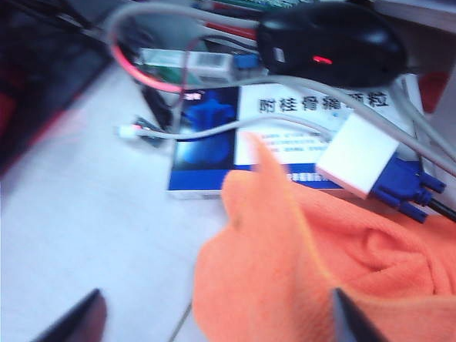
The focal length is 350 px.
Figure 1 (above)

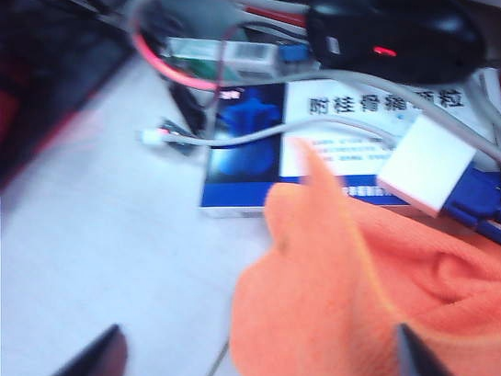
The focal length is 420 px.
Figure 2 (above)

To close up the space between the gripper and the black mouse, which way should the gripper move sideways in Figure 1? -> right
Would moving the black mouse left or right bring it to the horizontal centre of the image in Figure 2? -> left
